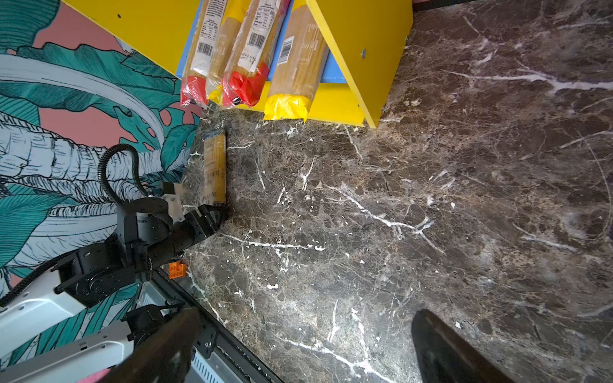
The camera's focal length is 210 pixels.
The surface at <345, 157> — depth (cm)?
42.8 centimetres
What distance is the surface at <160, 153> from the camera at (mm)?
701 millimetres
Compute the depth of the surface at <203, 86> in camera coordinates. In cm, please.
43.9 centimetres
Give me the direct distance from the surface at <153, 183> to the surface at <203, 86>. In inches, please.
16.8 inches
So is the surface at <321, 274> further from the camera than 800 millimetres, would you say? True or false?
false
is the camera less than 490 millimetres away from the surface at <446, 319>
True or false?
true
